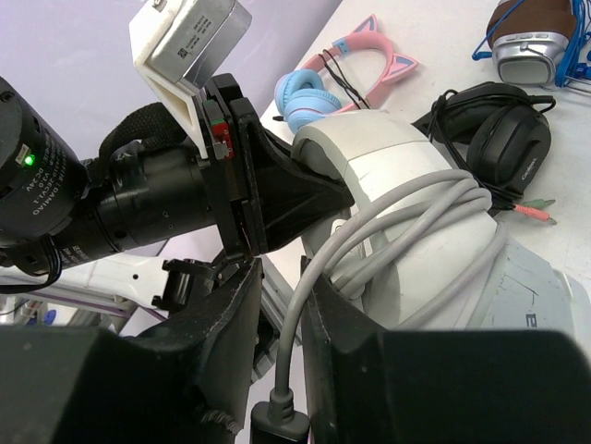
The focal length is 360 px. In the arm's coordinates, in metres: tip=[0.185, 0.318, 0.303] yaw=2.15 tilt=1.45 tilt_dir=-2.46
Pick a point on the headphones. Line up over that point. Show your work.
Headphones: pixel (302, 97)
Spot straight below the gripper: (479, 362)
Gap right in the picture ~ -0.137 m
Gap up in the picture ~ 0.377 m
Picture right, in the arm's axes = (cos(yaw), sin(yaw)) = (cos(2.15), sin(2.15)) = (-0.547, 0.837)
Picture up, in the arm's axes = (-sin(yaw), cos(yaw)) = (-0.837, -0.547)
Move = gap right * picture right + gap up * picture up = -0.137 * (-0.547, 0.837) + 0.377 * (-0.837, -0.547) = (-0.241, -0.321) m
Goal = tip + move = (0.185, 0.318) + (-0.241, -0.321) = (-0.056, -0.003) m
Distance to move = sqrt((-0.241)**2 + (-0.321)**2) = 0.401 m
Lined up before the move (within 0.02 m)? 0.401 >= 0.02, so no
